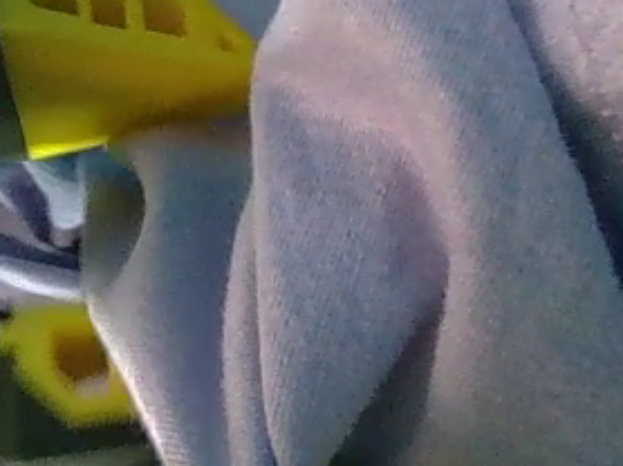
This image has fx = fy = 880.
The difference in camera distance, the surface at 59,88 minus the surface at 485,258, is 0.081 m.
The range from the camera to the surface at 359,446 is 0.092 m.
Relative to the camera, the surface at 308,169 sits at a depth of 0.086 m.
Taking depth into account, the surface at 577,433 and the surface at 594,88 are 0.035 m apart.
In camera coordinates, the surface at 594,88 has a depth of 0.093 m.
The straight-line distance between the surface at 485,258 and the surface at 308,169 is 0.019 m.
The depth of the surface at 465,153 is 0.086 m.
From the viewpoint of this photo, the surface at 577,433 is 0.089 m away.
